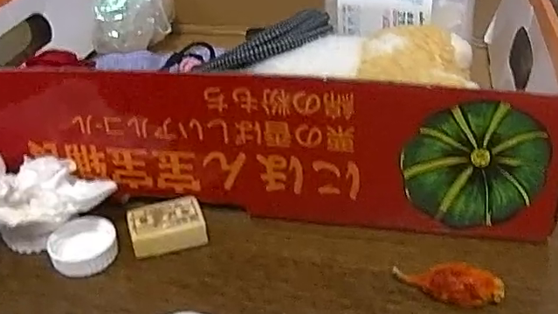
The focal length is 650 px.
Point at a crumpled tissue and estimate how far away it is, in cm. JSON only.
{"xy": [33, 191], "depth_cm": 26.0}
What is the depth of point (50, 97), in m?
0.268
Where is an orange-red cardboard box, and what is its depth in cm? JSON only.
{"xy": [208, 138], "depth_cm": 26.6}
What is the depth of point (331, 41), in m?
0.325
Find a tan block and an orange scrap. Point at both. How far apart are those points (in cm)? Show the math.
Tan block: pixel (168, 227), depth ≈ 26.8 cm
Orange scrap: pixel (457, 284), depth ≈ 23.7 cm
Gap across the image ≈ 11.5 cm
Depth gap = 26.8 − 23.7 = 3.1 cm
Total distance = √(gap across the image² + depth gap²) = √(11.5² + 3.1²) = 11.9 cm
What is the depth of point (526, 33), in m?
0.344
